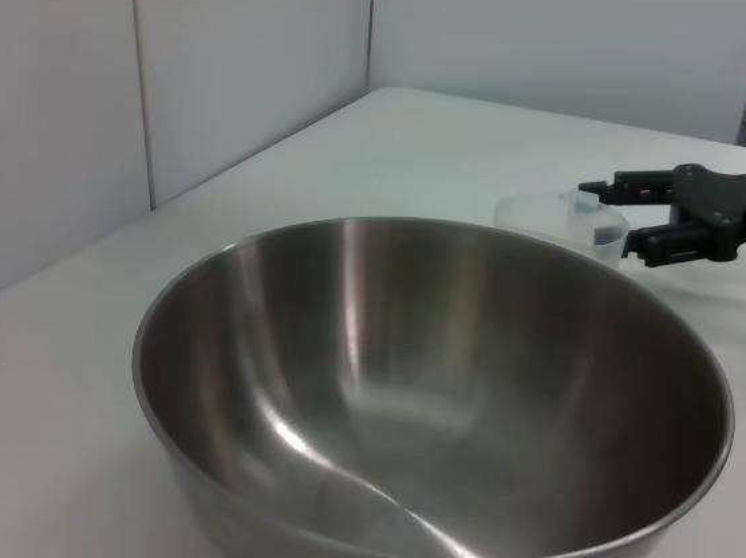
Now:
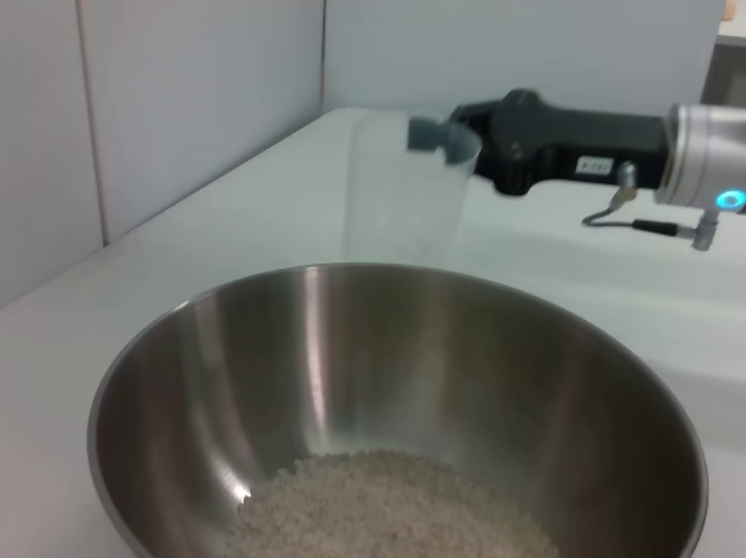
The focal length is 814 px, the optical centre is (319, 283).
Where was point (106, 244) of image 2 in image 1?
[153, 208]
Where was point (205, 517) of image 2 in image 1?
[246, 445]
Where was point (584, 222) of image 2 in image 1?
hidden
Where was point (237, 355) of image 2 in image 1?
[278, 300]
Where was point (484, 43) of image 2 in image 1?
[529, 26]
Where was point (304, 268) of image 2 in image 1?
[343, 220]
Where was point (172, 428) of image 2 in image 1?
[215, 363]
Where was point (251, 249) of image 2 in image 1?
[292, 216]
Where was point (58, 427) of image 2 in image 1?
[108, 367]
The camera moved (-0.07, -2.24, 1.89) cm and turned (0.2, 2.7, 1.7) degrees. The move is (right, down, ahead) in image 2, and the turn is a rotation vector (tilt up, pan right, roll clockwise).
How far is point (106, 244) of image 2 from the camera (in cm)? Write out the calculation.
Match in image 1: (153, 208)
Lens distortion: small
Corrected for the turn = (153, 208) rotated by (-0.2, -2.7, -1.7) degrees = (111, 216)
Shift in y = 216 - 244 = -28 px
Pixels from centre = 216 - 283 = -67 px
Depth = (focal length * move down - pixels from centre * move ahead) / shift = (814 * (-2.24) - (-67) * 1.89) / (-28) = (-1823.36 - (-126.63)) / (-28) = -1696.73 / (-28) = 60.6 cm
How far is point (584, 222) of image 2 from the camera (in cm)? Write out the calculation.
Match in image 1: hidden, so can't triangulate
Estimated depth: about 64.9 cm
